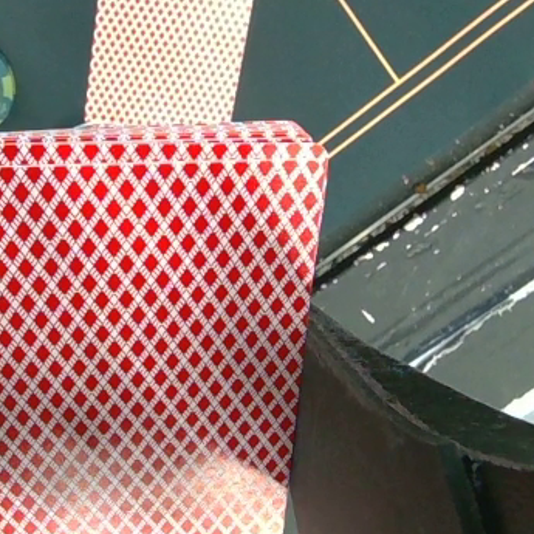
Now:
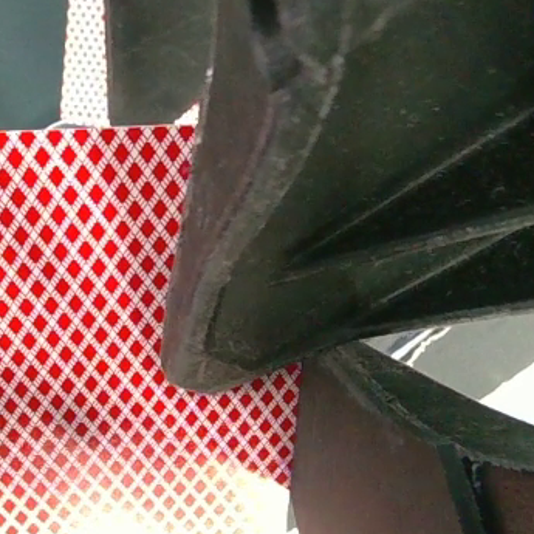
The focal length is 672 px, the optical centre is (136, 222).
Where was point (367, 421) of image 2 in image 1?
on the gripper
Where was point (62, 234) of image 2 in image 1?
moved
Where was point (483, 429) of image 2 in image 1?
on the gripper
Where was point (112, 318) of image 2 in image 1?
moved
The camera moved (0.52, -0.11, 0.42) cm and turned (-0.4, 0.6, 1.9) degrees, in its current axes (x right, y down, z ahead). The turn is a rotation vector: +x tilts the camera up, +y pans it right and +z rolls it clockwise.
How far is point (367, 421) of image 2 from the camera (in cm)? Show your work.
In image 1: it moves with the camera, so can't triangulate
Depth ≈ 9.0 cm
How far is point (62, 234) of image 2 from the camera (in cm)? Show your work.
In image 1: it moved, so can't triangulate
Depth ≈ 10.3 cm
